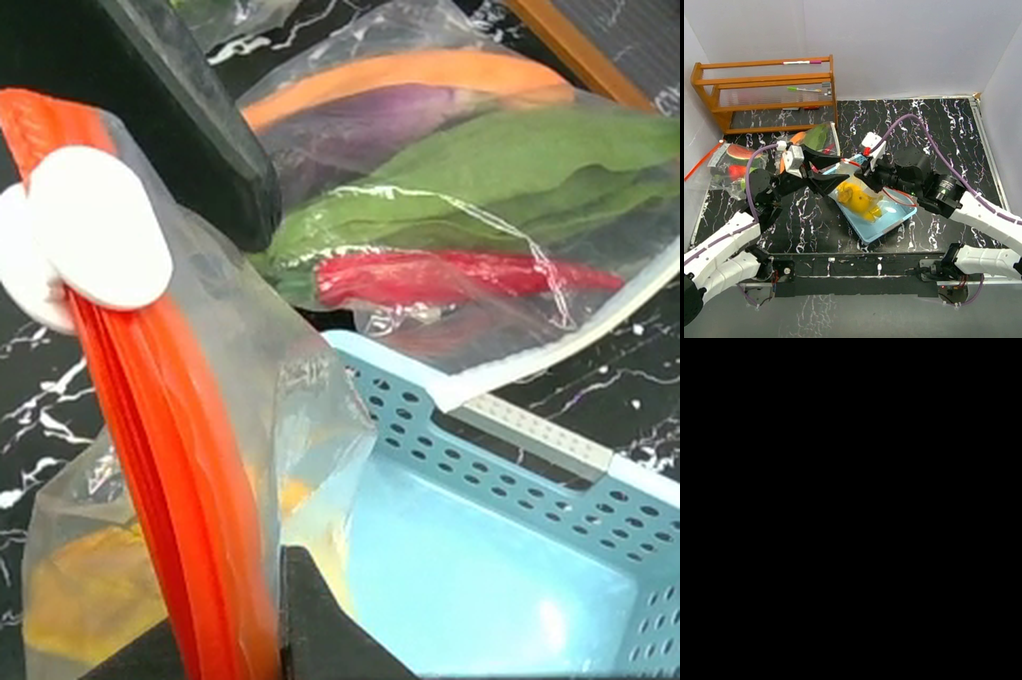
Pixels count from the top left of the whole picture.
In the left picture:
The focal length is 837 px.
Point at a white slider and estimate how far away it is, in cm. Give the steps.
Position in the image: (81, 236)
Edges: (42, 161), (99, 303)
Apparent size = √((99 − 42)² + (303 − 161)²) = 153 px
Physical size ≈ 1.3 cm
Distance from the camera = focal length × physical size / apparent size = 837 × 1.3 / 153 = 7.1 cm
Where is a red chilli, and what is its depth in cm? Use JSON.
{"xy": [452, 276], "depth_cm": 43.1}
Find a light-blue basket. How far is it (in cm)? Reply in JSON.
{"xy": [622, 564], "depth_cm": 42.2}
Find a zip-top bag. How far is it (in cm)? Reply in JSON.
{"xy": [243, 363], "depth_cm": 9.5}
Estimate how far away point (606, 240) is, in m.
0.439
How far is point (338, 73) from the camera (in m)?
0.488
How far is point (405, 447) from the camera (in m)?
0.420
